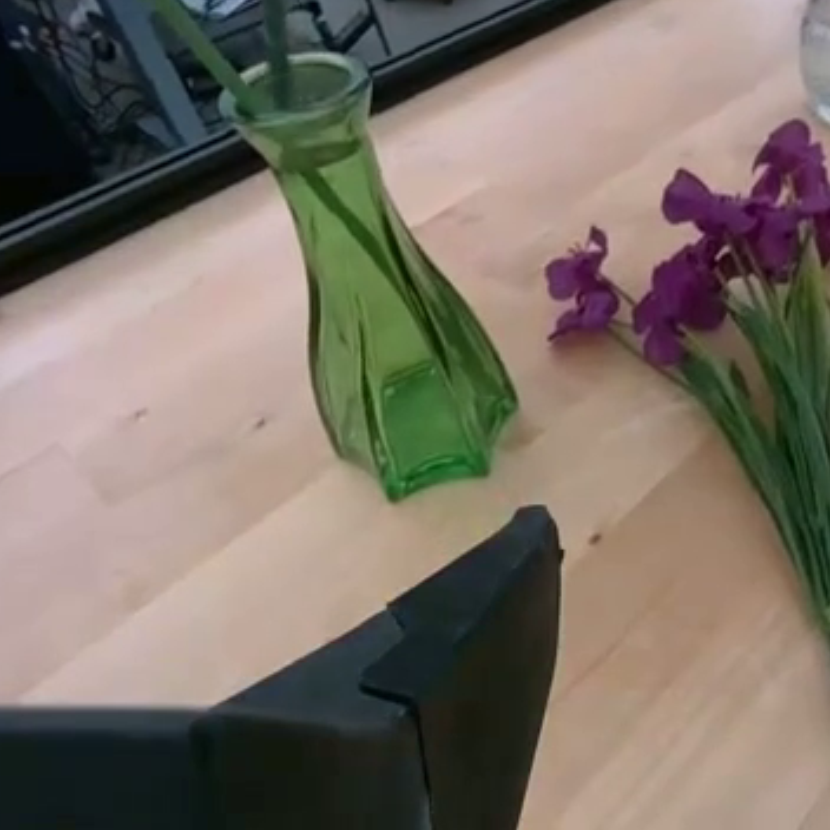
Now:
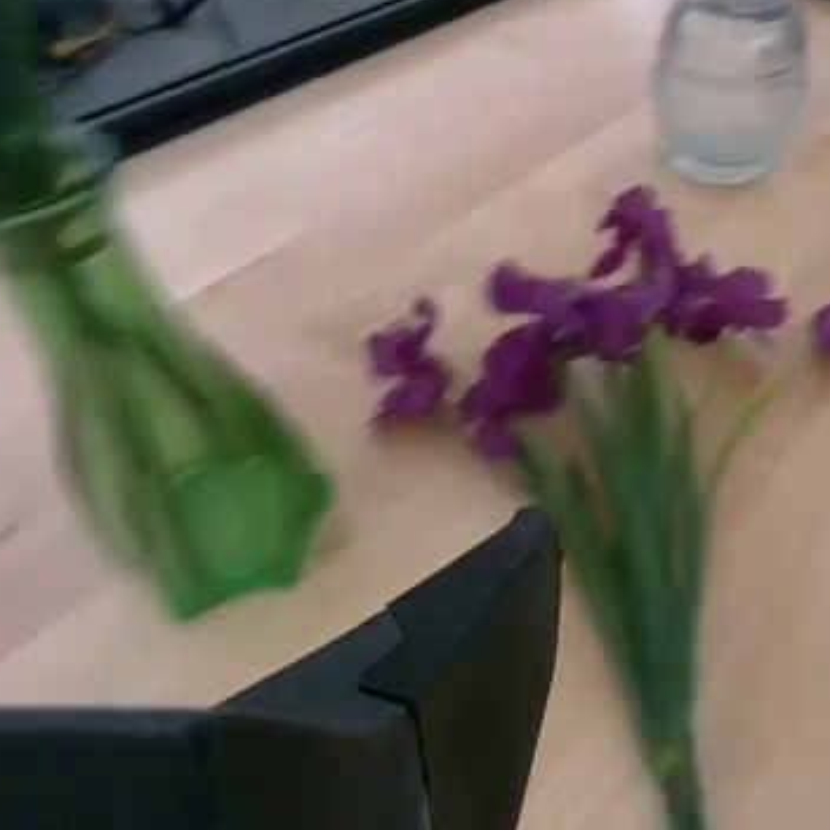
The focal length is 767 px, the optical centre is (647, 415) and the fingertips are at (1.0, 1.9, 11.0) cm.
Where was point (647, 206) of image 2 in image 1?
[799, 141]
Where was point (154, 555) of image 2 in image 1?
[371, 447]
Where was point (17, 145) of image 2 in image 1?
[297, 61]
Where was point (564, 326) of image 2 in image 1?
[727, 242]
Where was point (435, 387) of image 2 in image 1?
[609, 304]
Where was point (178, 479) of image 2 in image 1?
[391, 387]
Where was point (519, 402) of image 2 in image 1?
[685, 316]
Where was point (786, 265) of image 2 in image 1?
out of view
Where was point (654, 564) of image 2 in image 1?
[817, 453]
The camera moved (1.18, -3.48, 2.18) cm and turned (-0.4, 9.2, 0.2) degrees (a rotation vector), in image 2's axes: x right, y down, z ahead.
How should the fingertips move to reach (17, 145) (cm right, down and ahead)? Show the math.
Match in image 1: (297, 61)
Lens distortion: small
With the camera's turn undone = (297, 61) rotated by (0.4, -9.2, -0.2) degrees = (132, 22)
Shift in y = 22 − 145 = -123 px
Pixels from centre = 22 − 415 = -393 px
Depth = (focal length × move down − pixels from centre × move ahead) ÷ shift = (767 × (-3.48) − (-393) × 2.18) ÷ (-123) = (-2669.16 − (-856.74)) ÷ (-123) = -1812.42 ÷ (-123) = 14.7 cm
Right of the camera ≈ -12.3 cm
Down from the camera ≈ -5.3 cm
From the fingertips = (right, down, depth) − fingertips = (-12.3, -5.3, 14.7) − (1.0, 1.9, 11.0) = (-13.3, -7.2, 3.7) cm
Between the fingers? no
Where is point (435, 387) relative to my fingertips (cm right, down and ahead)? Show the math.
Match in image 1: (609, 304)
Lens distortion: small
With the camera's turn undone = (609, 304) rotated by (0.4, -9.2, -0.2) degrees = (483, 296)
Shift in y = 296 − 387 = -91 px
Pixels from centre = 296 − 415 = -119 px
Depth = (focal length × move down − pixels from centre × move ahead) ÷ shift = (767 × (-3.48) − (-119) × 2.18) ÷ (-91) = (-2669.16 − (-259.42)) ÷ (-91) = -2409.74 ÷ (-91) = 26.5 cm
Right of the camera = (x − centre x) × depth ÷ focal length = (435 − 647) × 26.5 ÷ 767 = -7.3 cm
Down from the camera = (y − centre y) × depth ÷ focal length = (387 − 415) × 26.5 ÷ 767 = -1.0 cm
From the fingertips = (right, down, depth) − fingertips = (-7.3, -1.0, 26.5) − (1.0, 1.9, 11.0) = (-8.3, -2.9, 15.5) cm
Between the fingers? no
